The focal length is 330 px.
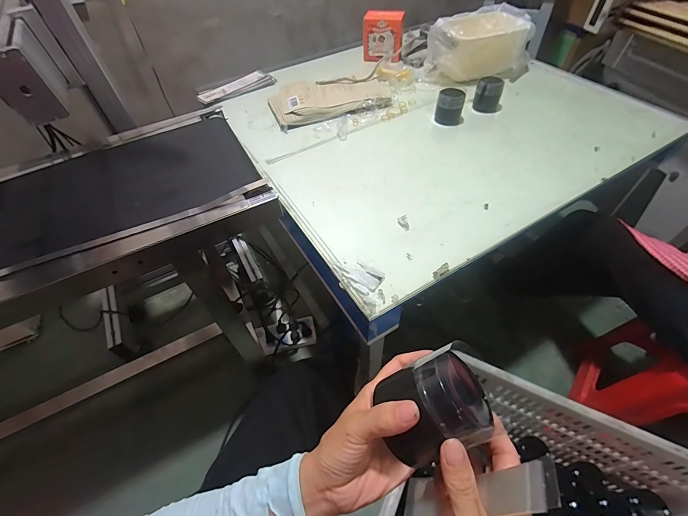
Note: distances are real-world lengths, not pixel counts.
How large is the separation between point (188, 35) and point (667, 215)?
170.1 cm

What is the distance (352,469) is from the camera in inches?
9.54

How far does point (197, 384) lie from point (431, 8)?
1936mm

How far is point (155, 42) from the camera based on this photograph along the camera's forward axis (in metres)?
1.162

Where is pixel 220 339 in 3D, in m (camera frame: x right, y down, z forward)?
(-0.404, 0.267, 1.079)

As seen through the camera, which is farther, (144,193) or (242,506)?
(144,193)

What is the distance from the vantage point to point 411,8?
1588 mm

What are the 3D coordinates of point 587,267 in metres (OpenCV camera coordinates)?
(0.614, 0.024, 0.836)

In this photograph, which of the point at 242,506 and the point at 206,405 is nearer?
the point at 242,506

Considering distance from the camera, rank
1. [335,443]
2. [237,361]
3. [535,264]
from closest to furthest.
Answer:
[335,443] → [535,264] → [237,361]

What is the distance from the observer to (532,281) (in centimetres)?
98.0

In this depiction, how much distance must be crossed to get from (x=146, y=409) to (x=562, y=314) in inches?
52.53

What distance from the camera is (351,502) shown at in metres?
0.247

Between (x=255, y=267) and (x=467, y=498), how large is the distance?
1022mm

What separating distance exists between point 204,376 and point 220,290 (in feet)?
1.022

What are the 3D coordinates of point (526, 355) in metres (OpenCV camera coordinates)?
(0.593, 0.316, 1.077)

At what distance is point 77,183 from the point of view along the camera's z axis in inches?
24.91

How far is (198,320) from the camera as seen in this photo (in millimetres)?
1168

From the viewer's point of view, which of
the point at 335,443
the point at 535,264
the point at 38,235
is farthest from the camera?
the point at 535,264

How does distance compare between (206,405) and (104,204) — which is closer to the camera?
(104,204)

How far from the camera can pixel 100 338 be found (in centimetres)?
111.9

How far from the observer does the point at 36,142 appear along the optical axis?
42.25 inches

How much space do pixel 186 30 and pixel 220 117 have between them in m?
0.689
